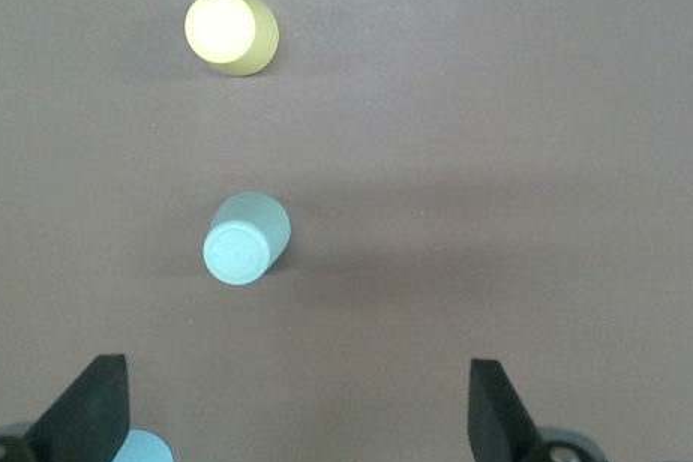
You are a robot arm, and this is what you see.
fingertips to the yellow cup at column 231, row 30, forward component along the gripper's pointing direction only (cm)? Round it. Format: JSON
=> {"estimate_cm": 31}
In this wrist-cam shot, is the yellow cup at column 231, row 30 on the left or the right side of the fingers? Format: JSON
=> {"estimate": "left"}
